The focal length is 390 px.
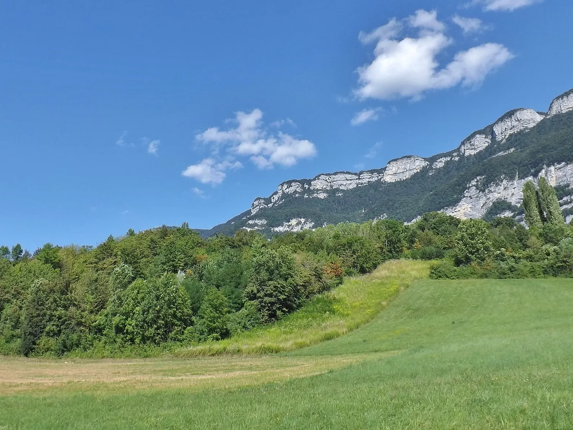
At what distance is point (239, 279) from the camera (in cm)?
6199

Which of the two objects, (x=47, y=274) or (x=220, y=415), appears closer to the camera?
(x=220, y=415)

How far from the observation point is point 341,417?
944cm

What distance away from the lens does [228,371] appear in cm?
2950

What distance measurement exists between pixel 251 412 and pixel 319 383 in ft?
21.1

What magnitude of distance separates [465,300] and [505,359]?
41.8 meters

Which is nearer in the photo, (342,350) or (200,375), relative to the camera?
(200,375)

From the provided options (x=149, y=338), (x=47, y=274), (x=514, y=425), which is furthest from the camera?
(x=47, y=274)

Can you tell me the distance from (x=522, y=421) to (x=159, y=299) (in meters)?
49.2

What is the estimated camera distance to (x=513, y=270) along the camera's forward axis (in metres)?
71.3

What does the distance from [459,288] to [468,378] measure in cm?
5439

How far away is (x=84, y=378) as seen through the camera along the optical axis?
2896cm

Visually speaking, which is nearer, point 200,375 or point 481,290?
point 200,375

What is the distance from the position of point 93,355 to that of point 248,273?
78.4 ft

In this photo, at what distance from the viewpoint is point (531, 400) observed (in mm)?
8746

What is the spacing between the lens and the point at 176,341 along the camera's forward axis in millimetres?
49507

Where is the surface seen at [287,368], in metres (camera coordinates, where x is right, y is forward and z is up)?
(0.00, 27.92, -10.65)

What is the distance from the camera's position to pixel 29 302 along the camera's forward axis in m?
53.4

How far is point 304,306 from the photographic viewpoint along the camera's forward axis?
59.1m

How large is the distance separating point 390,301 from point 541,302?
18.6 m

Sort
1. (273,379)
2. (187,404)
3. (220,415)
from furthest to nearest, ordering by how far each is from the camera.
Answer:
(273,379) > (187,404) > (220,415)

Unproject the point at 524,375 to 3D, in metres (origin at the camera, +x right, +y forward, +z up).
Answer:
(6.92, 12.24, -4.70)

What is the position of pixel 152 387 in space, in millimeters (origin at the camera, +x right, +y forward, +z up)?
(-7505, 21910, -9605)
